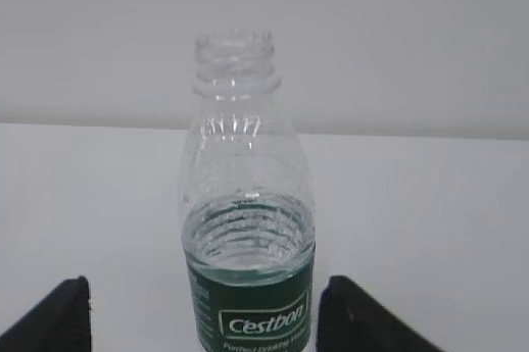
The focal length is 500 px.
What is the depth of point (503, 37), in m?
0.414
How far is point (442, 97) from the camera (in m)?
0.457
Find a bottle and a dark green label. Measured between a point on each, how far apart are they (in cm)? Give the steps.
Bottle: at (246, 202), depth ≈ 20.1 cm
Dark green label: at (253, 328), depth ≈ 21.9 cm
Offset in the image plane ≈ 5.6 cm
Depth offset = 21.9 − 20.1 = 1.8 cm
Distance = √(offset in the image plane² + depth offset²) = √(5.6² + 1.8²) = 5.9 cm
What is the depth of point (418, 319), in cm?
28.2
